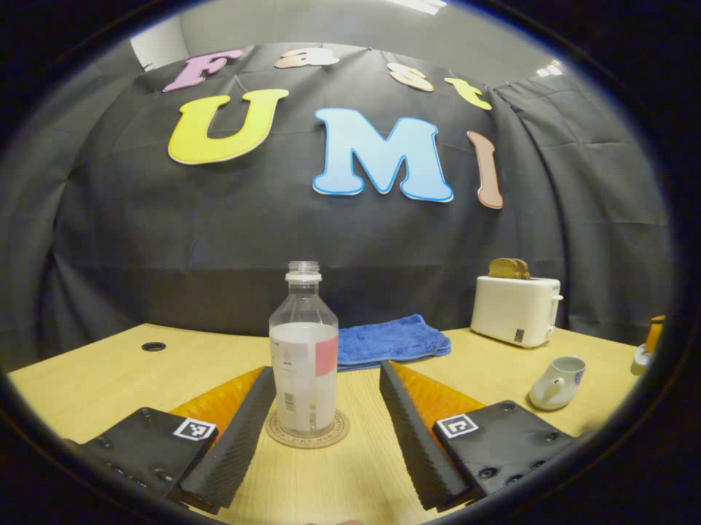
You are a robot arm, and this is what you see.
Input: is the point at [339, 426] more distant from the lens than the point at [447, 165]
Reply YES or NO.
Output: NO
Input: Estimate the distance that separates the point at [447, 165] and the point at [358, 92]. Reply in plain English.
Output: Going straight from the point at [447, 165] to the point at [358, 92] covers 38.3 cm.
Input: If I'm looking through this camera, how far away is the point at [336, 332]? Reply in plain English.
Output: As far as I can tell, the point at [336, 332] is 20.0 cm from the camera.
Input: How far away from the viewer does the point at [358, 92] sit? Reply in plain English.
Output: From the viewpoint of this photo, the point at [358, 92] is 55.8 cm away.
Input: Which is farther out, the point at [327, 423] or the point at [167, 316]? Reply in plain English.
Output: Looking at the point at [327, 423] and the point at [167, 316], the one further back is the point at [167, 316].
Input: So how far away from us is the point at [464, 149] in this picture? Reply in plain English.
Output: The z-distance from the camera to the point at [464, 149] is 62.2 cm.
